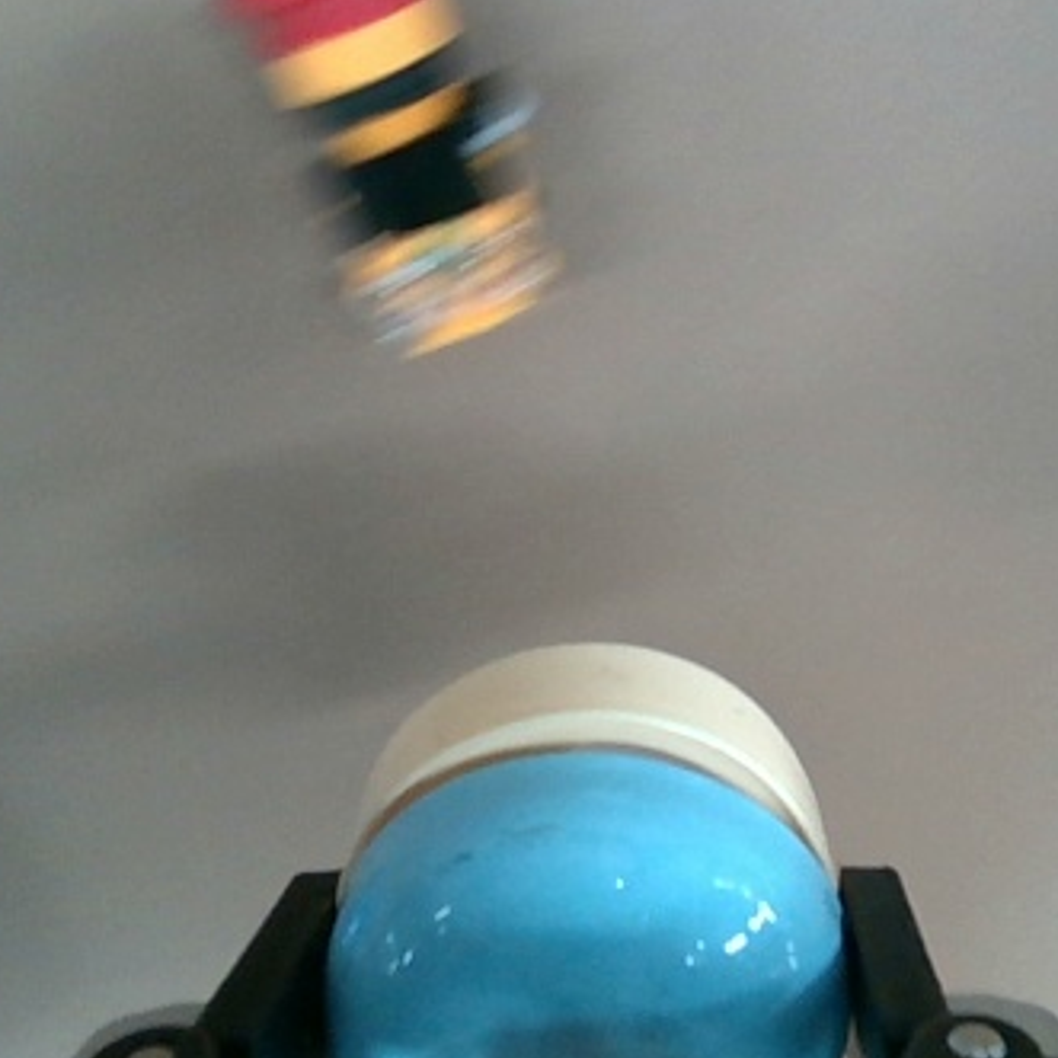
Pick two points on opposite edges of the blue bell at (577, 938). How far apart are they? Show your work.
Physical span ≈ 5.3 cm
Opposite edges: (334, 938), (842, 938)
Span in the image = 842 − 334 = 508 px
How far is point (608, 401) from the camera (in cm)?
28.8
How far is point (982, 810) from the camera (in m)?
0.354
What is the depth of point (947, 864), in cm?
36.2
